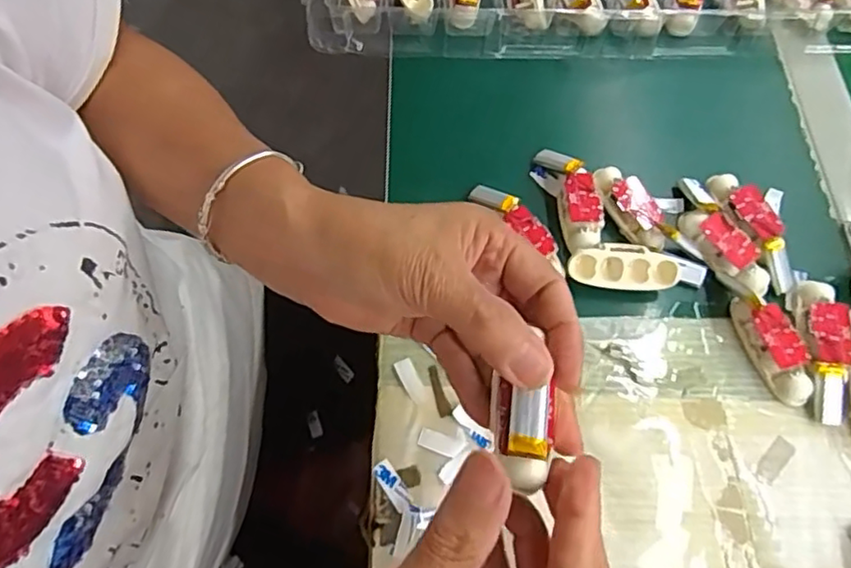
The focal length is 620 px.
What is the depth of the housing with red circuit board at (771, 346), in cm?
36.4
